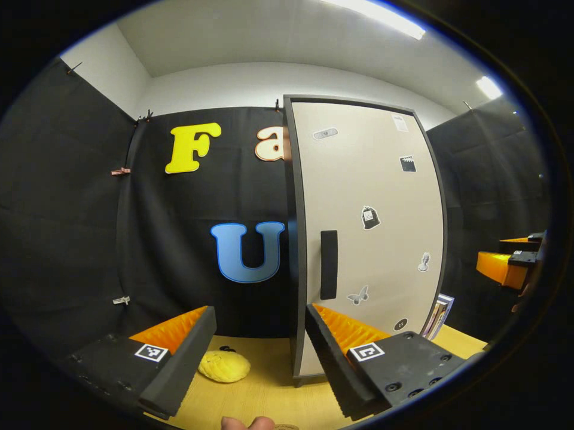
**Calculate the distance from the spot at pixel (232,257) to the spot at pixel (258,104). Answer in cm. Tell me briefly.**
The distance from the spot at pixel (232,257) to the spot at pixel (258,104) is 100.6 cm.

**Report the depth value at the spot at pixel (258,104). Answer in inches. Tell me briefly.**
The camera is separated from the spot at pixel (258,104) by 39.0 in.

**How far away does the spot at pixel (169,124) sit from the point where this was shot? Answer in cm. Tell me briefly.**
The depth of the spot at pixel (169,124) is 83.6 cm.

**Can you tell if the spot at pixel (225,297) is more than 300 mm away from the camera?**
yes

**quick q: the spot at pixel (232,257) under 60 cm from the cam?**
no

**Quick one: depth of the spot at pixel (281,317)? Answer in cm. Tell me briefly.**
The z-distance from the camera to the spot at pixel (281,317) is 78.9 cm.

